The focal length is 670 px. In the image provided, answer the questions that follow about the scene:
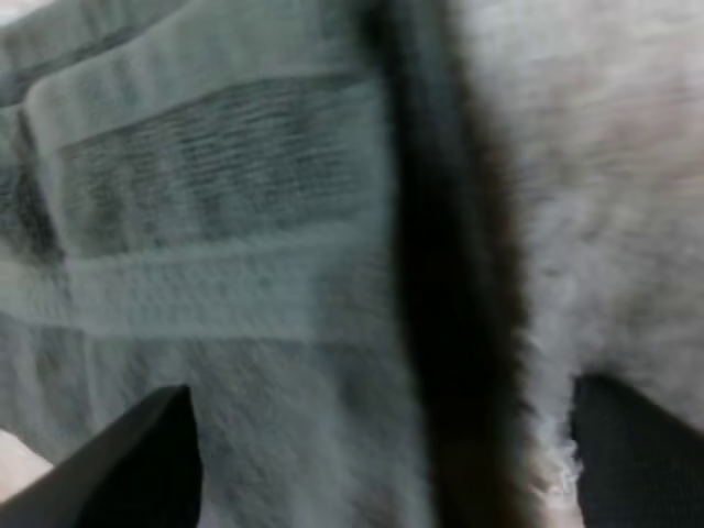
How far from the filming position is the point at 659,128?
88 mm

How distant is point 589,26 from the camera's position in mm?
88

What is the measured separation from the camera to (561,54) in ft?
0.302

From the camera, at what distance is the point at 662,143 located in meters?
0.088

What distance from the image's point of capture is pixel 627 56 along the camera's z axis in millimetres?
86

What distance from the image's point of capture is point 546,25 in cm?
9.3
